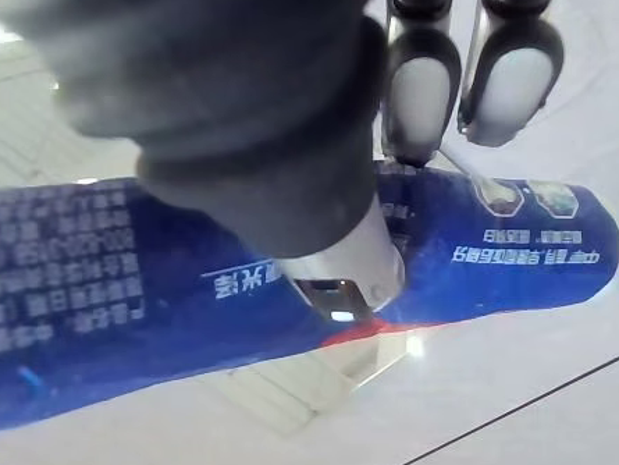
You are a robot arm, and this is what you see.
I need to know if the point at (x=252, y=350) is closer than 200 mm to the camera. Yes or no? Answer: Yes.
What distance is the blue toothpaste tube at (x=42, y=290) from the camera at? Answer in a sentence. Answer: From the look of it, the blue toothpaste tube at (x=42, y=290) is 100 mm from the camera.
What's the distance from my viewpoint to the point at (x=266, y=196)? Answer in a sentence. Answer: The point at (x=266, y=196) appears at a camera distance of 69 mm.
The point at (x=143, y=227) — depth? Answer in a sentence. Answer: The distance from the camera to the point at (x=143, y=227) is 106 mm.
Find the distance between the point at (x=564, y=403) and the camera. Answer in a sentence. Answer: The point at (x=564, y=403) lies at roughly 568 mm from the camera.
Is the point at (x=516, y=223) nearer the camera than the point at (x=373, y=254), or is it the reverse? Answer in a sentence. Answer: Comparing the point at (x=516, y=223) and the point at (x=373, y=254), the smaller distance from the camera belongs to the point at (x=373, y=254).
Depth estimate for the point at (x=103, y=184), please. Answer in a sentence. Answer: The point at (x=103, y=184) has a depth from the camera of 107 mm.
